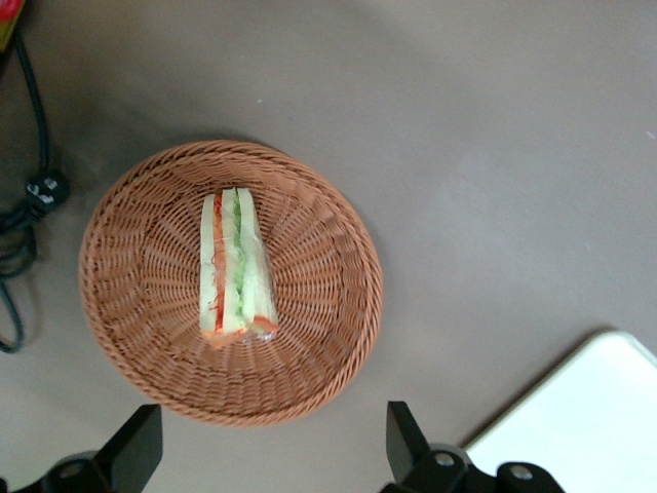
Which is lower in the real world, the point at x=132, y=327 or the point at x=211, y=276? It's the point at x=132, y=327.
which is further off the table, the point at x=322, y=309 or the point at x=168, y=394 The point at x=168, y=394 is higher.
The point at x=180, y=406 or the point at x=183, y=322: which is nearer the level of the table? It's the point at x=183, y=322.
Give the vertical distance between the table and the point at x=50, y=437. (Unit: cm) It's 0.0 centimeters up.
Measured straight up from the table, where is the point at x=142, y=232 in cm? It's 1.8 centimeters up.
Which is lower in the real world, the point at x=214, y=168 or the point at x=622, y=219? It's the point at x=622, y=219.
